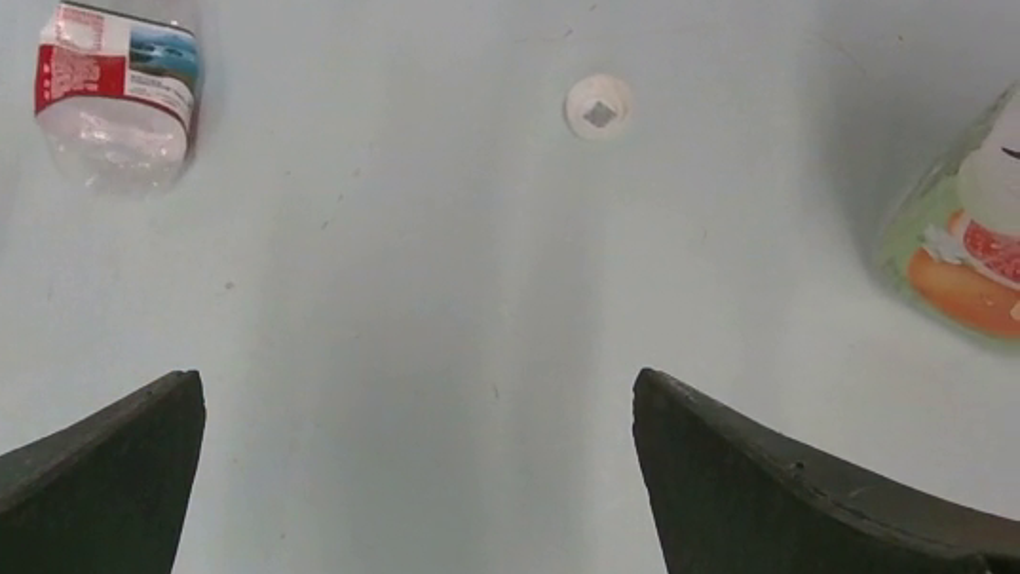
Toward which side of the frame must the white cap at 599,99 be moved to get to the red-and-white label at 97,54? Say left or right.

Left

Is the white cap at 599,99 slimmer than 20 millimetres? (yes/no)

No

